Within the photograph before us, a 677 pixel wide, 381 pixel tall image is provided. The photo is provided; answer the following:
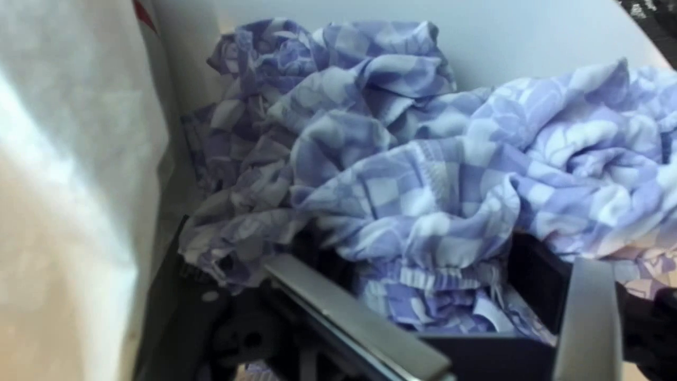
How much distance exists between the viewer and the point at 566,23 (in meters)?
0.204

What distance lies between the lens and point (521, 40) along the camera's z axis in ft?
0.680

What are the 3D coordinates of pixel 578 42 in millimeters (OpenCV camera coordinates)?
(126, -80, 206)

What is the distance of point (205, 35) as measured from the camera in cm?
20.8

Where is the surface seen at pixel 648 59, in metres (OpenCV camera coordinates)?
(0.162, -0.070, 0.204)

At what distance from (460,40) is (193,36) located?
5.64 inches

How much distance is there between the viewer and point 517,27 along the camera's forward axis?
0.206 metres

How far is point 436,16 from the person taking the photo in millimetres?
205

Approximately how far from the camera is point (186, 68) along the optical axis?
8.33 inches

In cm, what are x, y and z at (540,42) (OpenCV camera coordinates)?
(10.7, -8.0, 20.7)

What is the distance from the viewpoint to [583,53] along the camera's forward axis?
207mm

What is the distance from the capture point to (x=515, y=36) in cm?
20.7

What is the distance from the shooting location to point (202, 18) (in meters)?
0.206
